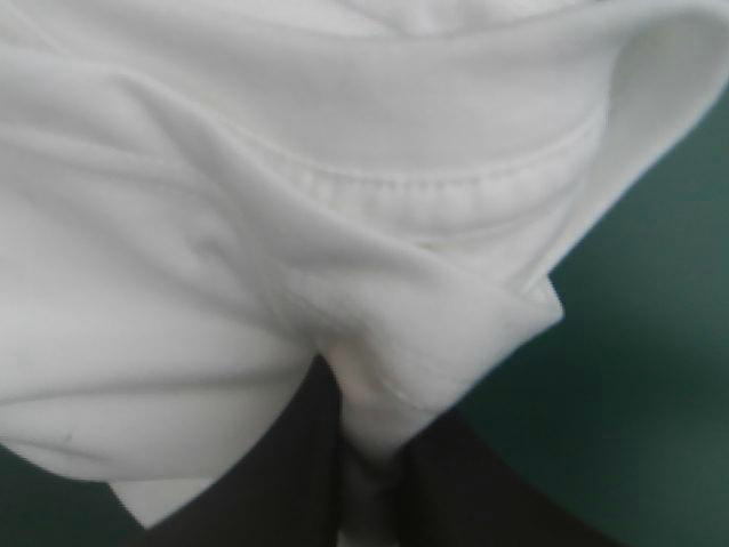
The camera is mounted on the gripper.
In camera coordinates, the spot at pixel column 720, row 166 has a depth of 10.7 cm.
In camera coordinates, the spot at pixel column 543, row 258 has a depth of 11.8 cm.
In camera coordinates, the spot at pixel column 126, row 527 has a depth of 15.8 cm.
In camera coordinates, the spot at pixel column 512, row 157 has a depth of 11.4 cm.
